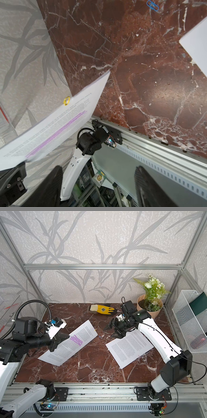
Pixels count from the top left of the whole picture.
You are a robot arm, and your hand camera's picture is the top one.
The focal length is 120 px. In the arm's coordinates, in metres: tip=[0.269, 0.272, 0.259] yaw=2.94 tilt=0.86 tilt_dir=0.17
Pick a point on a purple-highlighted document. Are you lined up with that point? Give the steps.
Purple-highlighted document: pixel (50, 132)
Spot straight below the gripper: (196, 68)
Gap right in the picture: about -0.097 m
Gap up in the picture: about -0.047 m
Picture right, in the arm's axes = (cos(yaw), sin(yaw)) = (cos(2.94), sin(2.94)) = (-0.980, 0.200)
Picture up, in the arm's axes = (-sin(yaw), cos(yaw)) = (-0.200, -0.980)
Move = gap right * picture right + gap up * picture up = -0.097 * (-0.980, 0.200) + (-0.047) * (-0.200, -0.980) = (0.104, 0.027) m
Goal = tip + move = (0.269, 0.272) + (0.104, 0.027) = (0.373, 0.299) m
Distance to move = sqrt(0.104^2 + 0.027^2) = 0.107 m
Lined up (within 0.02 m)? 0.107 >= 0.02, so no
